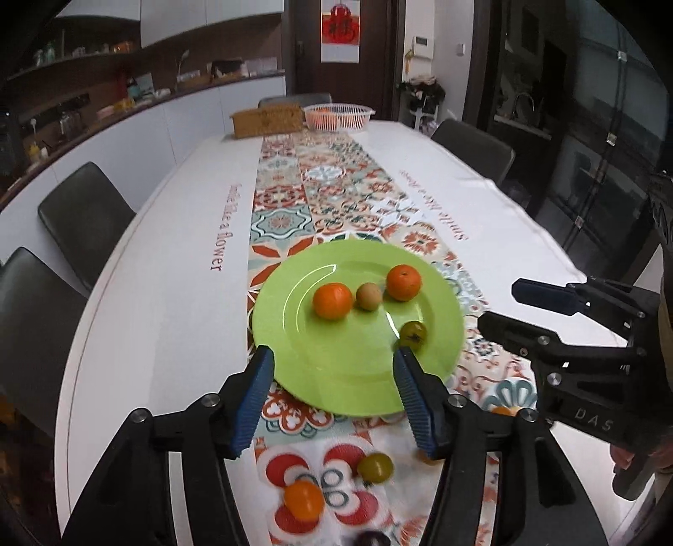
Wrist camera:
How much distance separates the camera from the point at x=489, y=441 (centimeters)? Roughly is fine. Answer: That's 6 centimeters.
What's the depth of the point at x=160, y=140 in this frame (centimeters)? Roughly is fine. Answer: 126 centimeters from the camera.
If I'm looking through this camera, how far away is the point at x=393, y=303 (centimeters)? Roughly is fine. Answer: That's 29 centimeters.
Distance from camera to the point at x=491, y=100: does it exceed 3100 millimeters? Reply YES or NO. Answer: NO
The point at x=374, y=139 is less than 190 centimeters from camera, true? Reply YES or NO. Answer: YES
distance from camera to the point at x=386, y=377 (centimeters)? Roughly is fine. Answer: It's 22 centimeters away.
